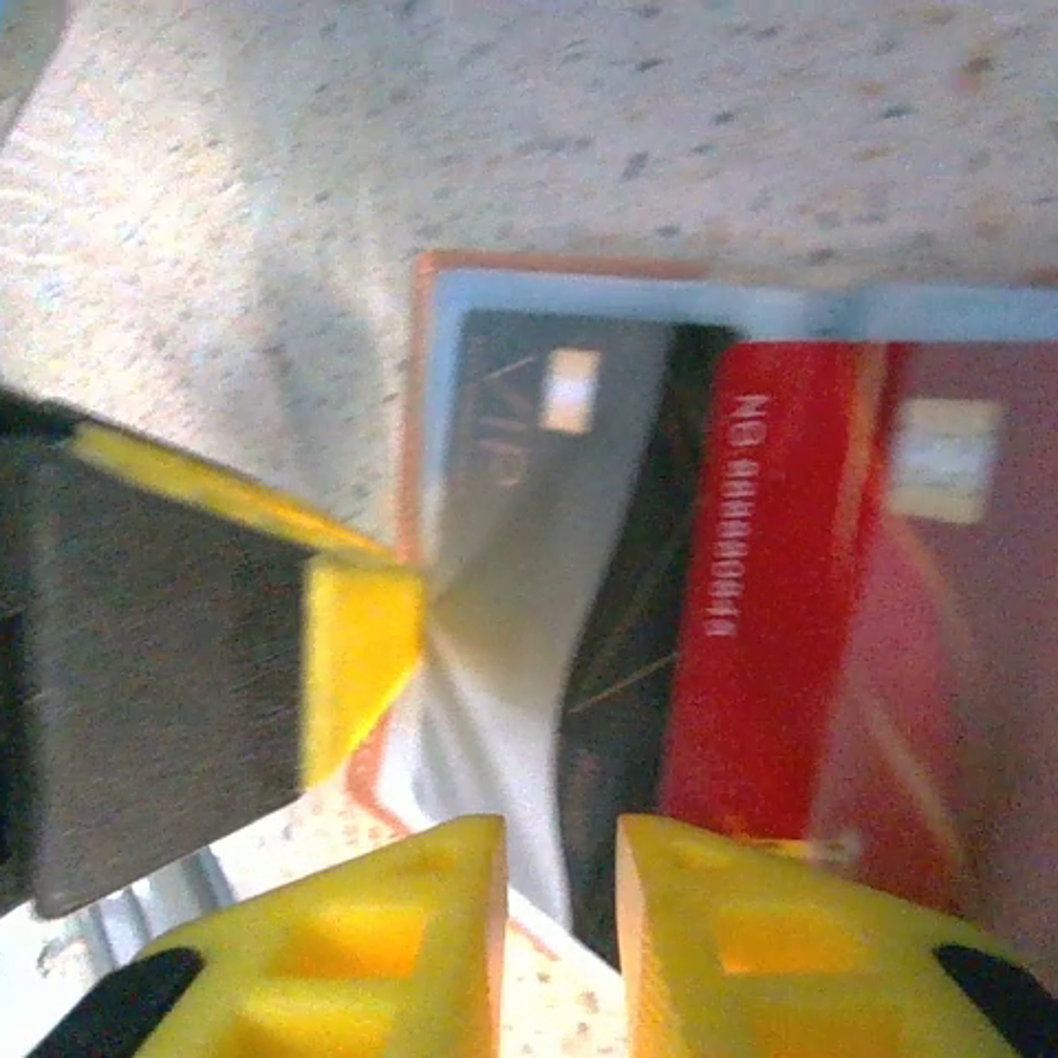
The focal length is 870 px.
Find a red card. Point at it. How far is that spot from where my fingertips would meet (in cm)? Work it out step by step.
Where the fingertips would meet: at (560, 858), depth ~ 9.3 cm
Red card: at (812, 642), depth ~ 9.7 cm
Ahead = object depth - fingertip depth = 9.7 - 9.3 = 0.4 cm
Right of the fingertips ~ 2.8 cm
Down from the fingertips ~ -2.3 cm
Distance = sqrt(ahead**2 + right**2 + down**2) = sqrt(0.4**2 + 2.8**2 + (-2.3)**2) = 3.6 cm
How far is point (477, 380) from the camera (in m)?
0.139
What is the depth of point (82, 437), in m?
0.137
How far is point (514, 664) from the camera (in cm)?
13.0
